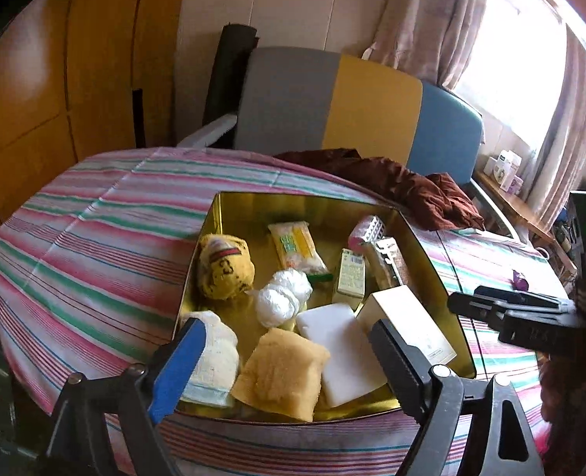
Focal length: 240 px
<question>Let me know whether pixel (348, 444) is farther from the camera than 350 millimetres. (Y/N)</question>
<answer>N.</answer>
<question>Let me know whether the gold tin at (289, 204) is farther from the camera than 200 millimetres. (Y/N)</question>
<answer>Y.</answer>
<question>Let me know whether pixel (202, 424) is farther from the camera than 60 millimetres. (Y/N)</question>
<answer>Y.</answer>
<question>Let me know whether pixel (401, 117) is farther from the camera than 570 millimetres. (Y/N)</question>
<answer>Y.</answer>
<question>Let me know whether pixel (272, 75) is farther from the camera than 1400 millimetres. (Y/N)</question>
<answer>N.</answer>
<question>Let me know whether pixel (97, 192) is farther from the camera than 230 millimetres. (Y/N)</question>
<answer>Y.</answer>
